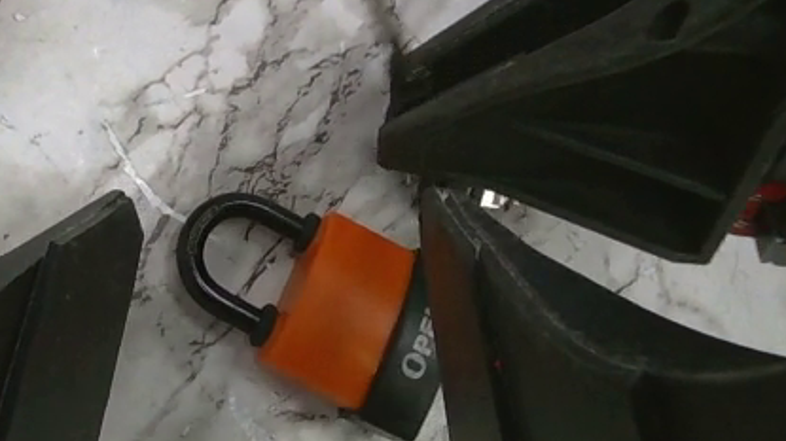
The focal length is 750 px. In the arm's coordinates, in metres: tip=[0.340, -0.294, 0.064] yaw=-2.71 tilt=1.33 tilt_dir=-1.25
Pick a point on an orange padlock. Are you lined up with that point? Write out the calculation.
Orange padlock: at (347, 332)
Going straight down, the gripper lands at: (207, 260)
Error right in the image ~ 0.030 m
Error up in the image ~ -0.019 m
Image right, in the arm's axes = (cos(yaw), sin(yaw)) = (cos(-2.71), sin(-2.71)) = (-0.908, -0.418)
Image up, in the arm's axes = (-sin(yaw), cos(yaw)) = (0.418, -0.908)
Move = error right * image right + error up * image up = 0.030 * (-0.908, -0.418) + (-0.019) * (0.418, -0.908) = (-0.035, 0.005) m
Goal = tip + move = (0.340, -0.294) + (-0.035, 0.005) = (0.305, -0.289) m
Distance to move = sqrt((-0.035)**2 + 0.005**2) = 0.035 m
Lined up (within 0.02 m)? 0.035 >= 0.02, so no
